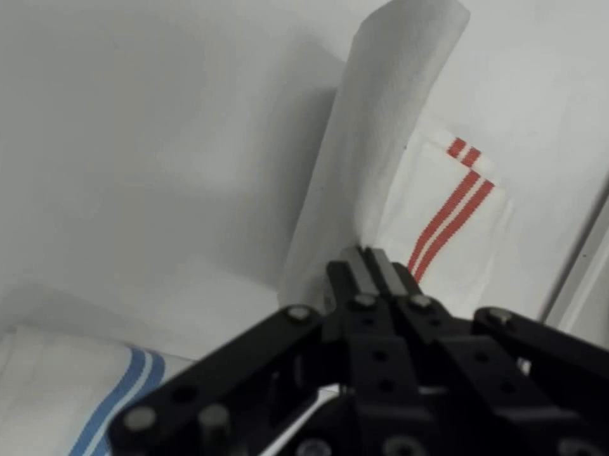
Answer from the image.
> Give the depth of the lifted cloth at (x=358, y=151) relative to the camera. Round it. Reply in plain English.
17 centimeters from the camera.
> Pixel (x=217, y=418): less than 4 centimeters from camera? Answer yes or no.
No.
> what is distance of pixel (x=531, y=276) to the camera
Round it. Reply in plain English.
Roughly 47 centimeters.
